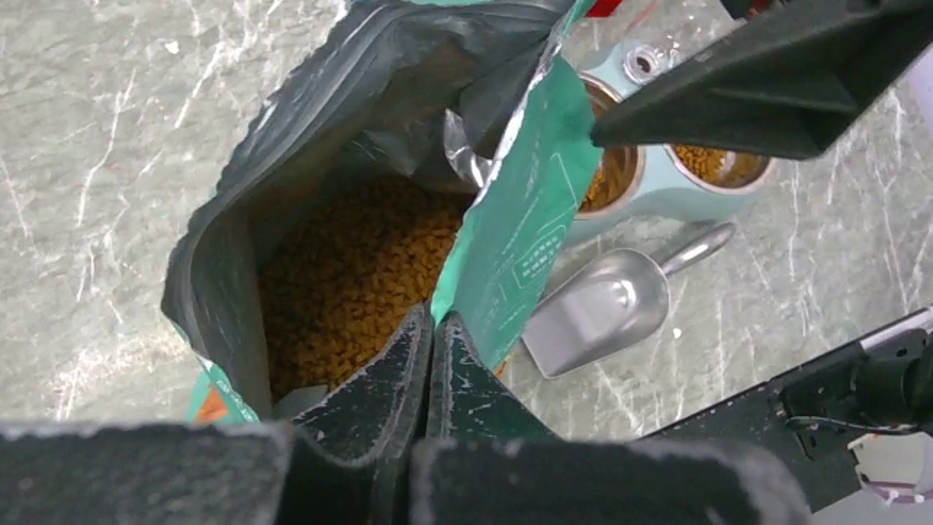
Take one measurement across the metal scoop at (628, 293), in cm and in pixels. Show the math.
Real span ≈ 19.9 cm
Edge pixels: (525, 345), (719, 248)
Span in pixels = √((719 - 525)² + (345 - 248)²) = 217 px
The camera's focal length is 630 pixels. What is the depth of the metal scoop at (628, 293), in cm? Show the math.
Distance from the camera = focal length · real span / span in pixels = 630 · 19.9 / 217 = 57.8 cm
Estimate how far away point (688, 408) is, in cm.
56.8
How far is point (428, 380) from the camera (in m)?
0.10
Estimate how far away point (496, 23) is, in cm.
16.7
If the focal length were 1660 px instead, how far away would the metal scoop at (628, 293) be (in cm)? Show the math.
Distance from the camera = focal length · real span / span in pixels = 1660 · 19.9 / 217 = 152.2 cm
